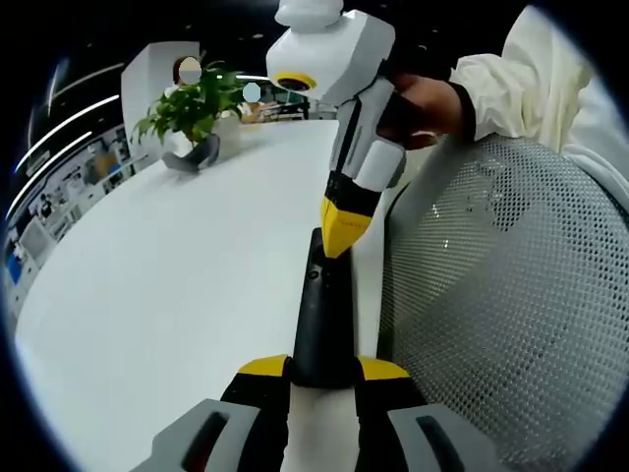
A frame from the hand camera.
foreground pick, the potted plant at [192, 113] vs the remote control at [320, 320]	The remote control
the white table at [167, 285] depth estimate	7 in
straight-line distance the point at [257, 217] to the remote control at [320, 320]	7 in
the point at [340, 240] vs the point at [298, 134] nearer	The point at [340, 240]
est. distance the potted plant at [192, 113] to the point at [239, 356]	25 in
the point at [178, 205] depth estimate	12 in
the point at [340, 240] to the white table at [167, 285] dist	7 in
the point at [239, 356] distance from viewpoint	5 in
